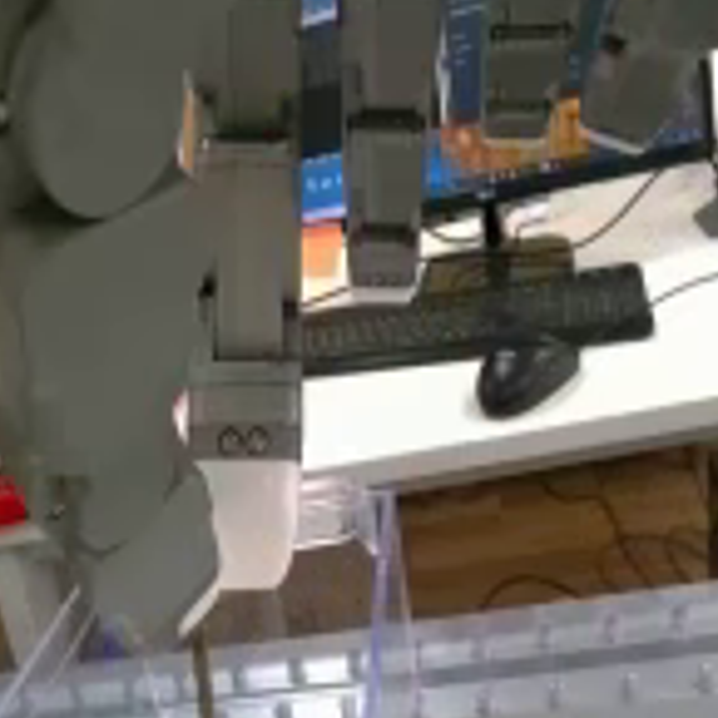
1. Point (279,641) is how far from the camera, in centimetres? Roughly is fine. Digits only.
26
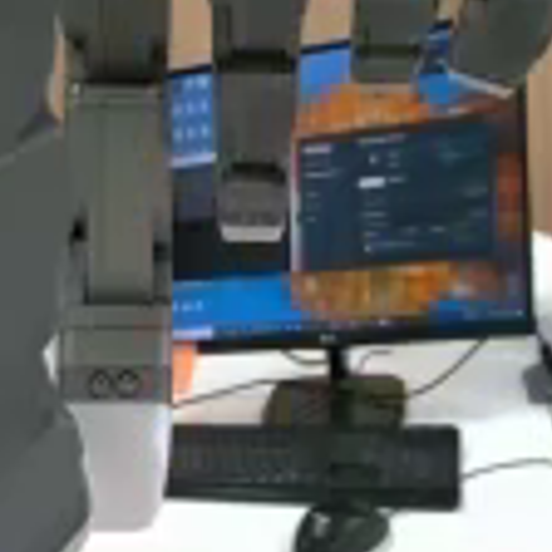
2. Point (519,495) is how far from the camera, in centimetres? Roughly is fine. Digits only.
73
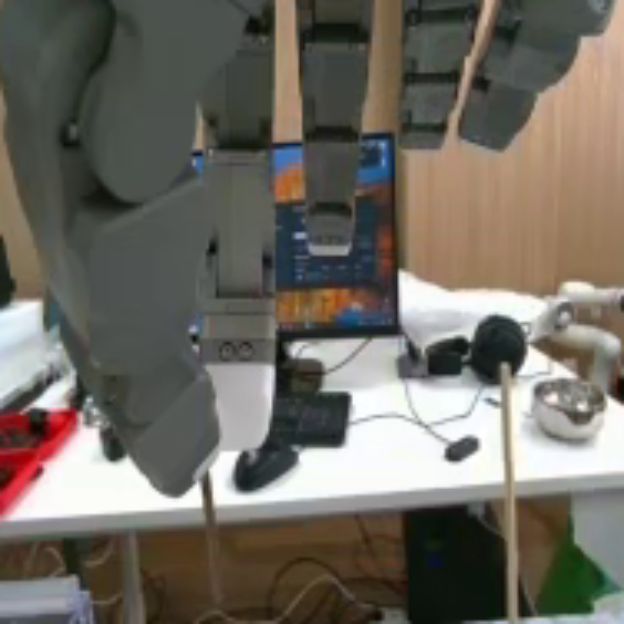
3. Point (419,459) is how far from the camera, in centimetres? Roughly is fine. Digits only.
71
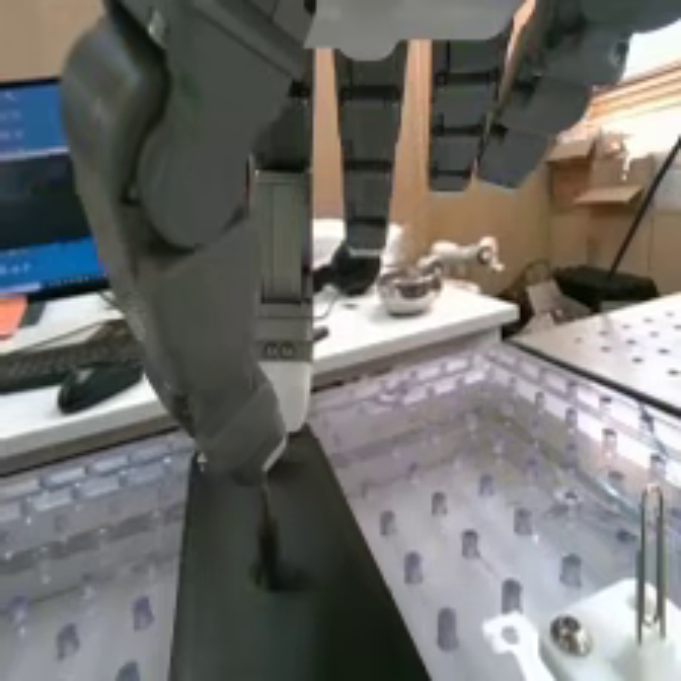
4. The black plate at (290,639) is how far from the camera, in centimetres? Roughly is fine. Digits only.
12
